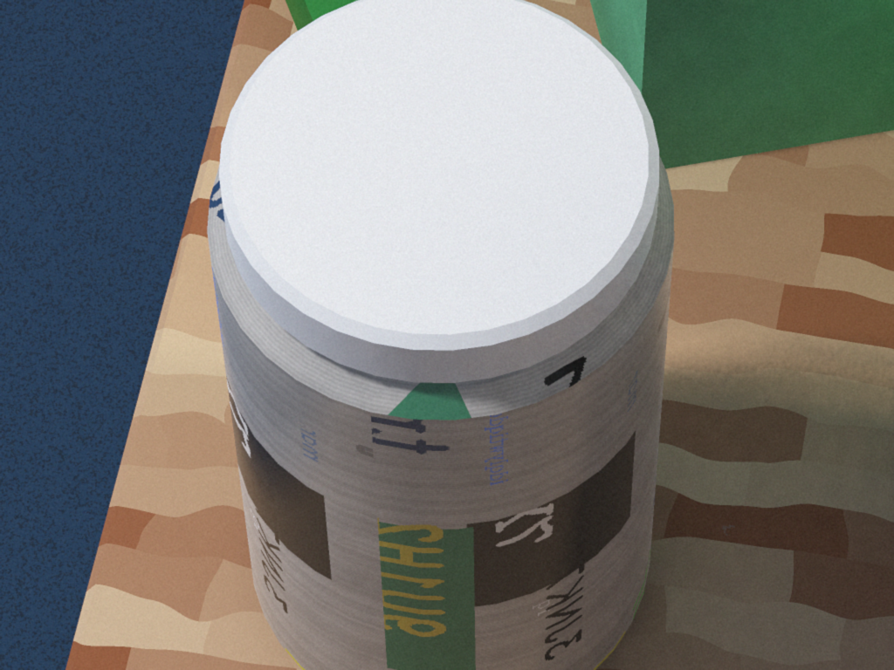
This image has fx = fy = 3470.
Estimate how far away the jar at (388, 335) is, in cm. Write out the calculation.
True span ≈ 8.2 cm
Edges: (221, 335), (666, 335)
Span in pixels = 666 - 221 = 445 px
Depth = focal length × true span / span in pixels = 3470 × 8.2 / 445 = 63.9 cm
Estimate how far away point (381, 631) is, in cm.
68.6
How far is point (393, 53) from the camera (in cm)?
62.9
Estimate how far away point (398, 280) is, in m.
0.603
